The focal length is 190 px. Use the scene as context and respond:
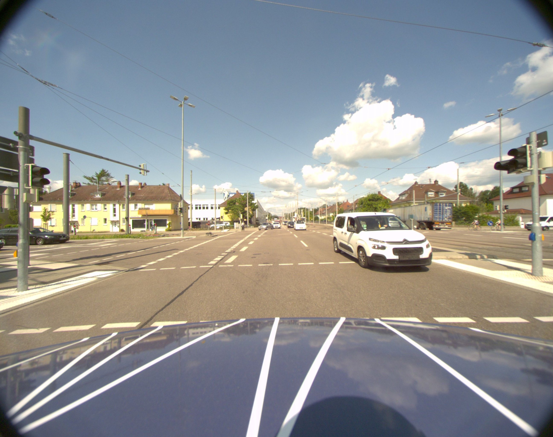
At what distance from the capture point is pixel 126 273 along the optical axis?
7194mm

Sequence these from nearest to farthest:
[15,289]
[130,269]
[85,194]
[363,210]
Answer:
1. [15,289]
2. [130,269]
3. [85,194]
4. [363,210]

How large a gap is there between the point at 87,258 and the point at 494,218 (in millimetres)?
57506

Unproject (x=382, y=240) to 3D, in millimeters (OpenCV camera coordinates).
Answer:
(3224, 618, 5976)

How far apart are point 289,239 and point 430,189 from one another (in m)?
50.0

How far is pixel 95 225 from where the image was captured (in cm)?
3949

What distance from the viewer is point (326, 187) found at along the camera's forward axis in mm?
22706

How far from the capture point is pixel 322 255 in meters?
8.86

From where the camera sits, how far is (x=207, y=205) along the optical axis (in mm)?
75417

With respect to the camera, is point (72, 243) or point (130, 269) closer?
point (130, 269)

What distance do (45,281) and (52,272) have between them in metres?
1.80

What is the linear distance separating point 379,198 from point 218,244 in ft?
196

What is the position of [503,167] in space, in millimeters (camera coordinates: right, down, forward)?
(5767, -1349, 4958)

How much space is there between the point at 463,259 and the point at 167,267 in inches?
427

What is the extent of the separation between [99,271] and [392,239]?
10686mm

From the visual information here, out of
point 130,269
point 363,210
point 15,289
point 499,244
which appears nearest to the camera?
point 15,289

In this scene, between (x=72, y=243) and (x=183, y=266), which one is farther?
(x=72, y=243)

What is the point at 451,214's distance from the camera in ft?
81.5

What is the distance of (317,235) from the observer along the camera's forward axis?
18.7 meters

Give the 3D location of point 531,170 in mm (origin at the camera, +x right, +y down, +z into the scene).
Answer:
(6092, -1197, 4665)

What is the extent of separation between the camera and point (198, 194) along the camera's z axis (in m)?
28.9

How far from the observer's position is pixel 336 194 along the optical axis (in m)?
53.9

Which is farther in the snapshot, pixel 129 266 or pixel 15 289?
pixel 129 266
